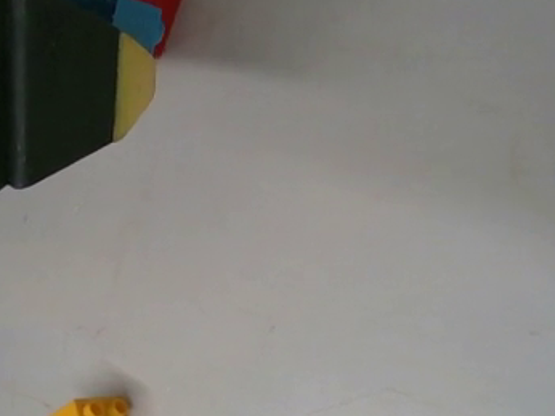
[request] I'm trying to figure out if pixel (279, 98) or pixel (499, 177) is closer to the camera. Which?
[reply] Pixel (499, 177).
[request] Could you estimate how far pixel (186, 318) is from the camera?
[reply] Around 0.299 meters.
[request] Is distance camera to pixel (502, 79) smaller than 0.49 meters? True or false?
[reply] True.
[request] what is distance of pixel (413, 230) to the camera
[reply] Around 0.248 meters.
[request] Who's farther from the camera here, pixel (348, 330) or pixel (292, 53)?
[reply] Pixel (292, 53).
